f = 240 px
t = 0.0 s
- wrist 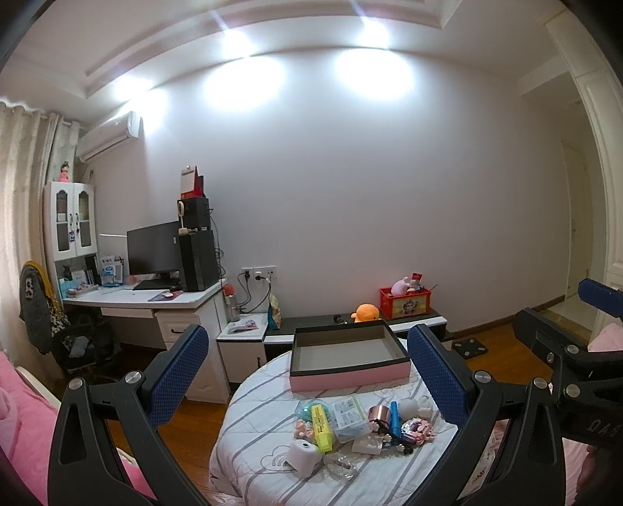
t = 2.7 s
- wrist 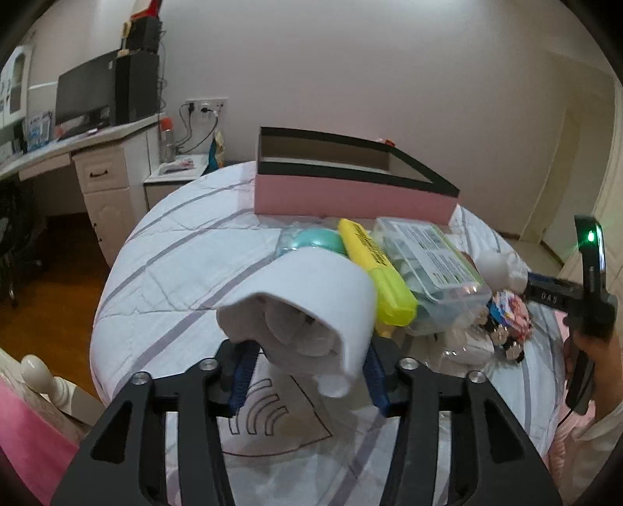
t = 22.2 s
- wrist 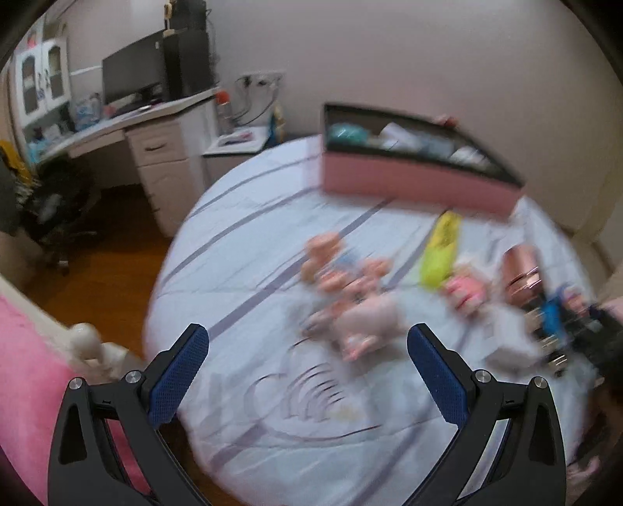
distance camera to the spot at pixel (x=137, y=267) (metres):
1.08
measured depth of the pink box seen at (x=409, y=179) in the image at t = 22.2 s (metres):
0.23
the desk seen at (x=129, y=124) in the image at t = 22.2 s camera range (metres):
0.72
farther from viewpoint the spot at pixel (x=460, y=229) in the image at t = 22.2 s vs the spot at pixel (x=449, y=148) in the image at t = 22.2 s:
spot at pixel (x=449, y=148) in the image at t = 22.2 s
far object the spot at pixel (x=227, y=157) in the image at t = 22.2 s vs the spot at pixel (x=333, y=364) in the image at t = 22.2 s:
spot at pixel (x=227, y=157) in the image at t = 22.2 s
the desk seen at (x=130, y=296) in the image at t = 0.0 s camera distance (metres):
1.31
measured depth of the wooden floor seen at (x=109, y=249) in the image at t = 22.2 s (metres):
1.17
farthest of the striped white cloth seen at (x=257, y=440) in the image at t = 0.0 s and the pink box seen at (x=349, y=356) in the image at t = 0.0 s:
pink box
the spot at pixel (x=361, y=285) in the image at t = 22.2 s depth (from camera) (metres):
0.13
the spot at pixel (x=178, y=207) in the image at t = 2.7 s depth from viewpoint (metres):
0.24
